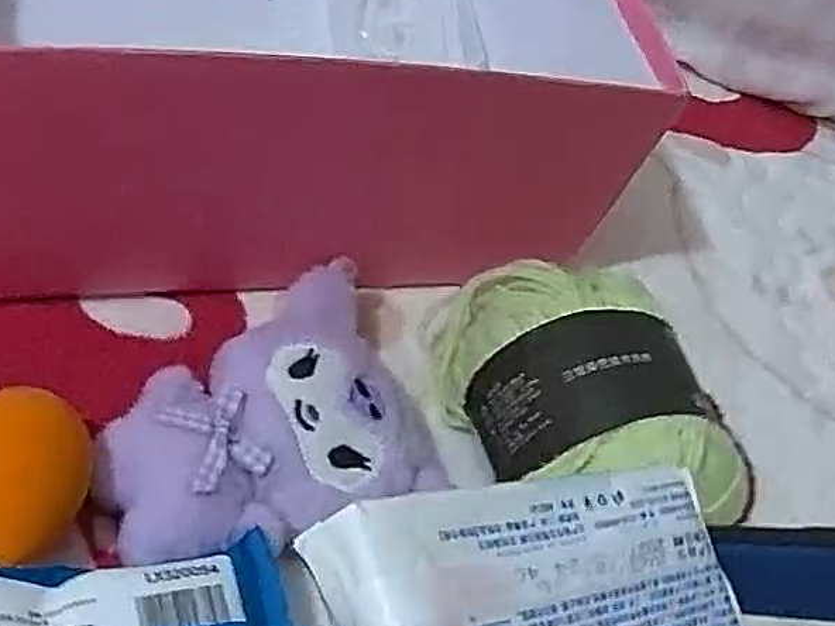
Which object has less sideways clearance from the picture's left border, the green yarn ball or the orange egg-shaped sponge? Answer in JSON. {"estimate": "the orange egg-shaped sponge"}
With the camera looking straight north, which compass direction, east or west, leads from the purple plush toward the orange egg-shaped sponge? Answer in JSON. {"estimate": "west"}
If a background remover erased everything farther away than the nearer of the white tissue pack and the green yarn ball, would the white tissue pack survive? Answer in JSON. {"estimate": "yes"}
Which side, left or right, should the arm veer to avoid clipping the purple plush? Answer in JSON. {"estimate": "right"}
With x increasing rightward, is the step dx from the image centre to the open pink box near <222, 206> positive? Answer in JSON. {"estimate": "no"}
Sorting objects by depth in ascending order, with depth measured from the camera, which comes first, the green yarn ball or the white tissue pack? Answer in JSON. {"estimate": "the white tissue pack"}
